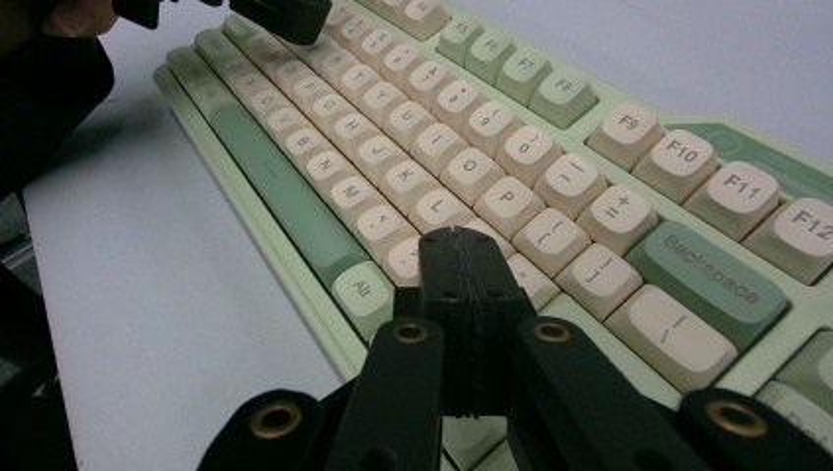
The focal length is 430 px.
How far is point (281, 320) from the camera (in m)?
0.168
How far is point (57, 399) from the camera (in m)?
0.281
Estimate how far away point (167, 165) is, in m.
0.232
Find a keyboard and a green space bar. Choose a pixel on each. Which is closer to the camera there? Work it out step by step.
Keyboard: at (393, 132), depth ≈ 17.3 cm
Green space bar: at (325, 242), depth ≈ 15.1 cm
Comparison: 15.1 < 17.3
Closer: green space bar
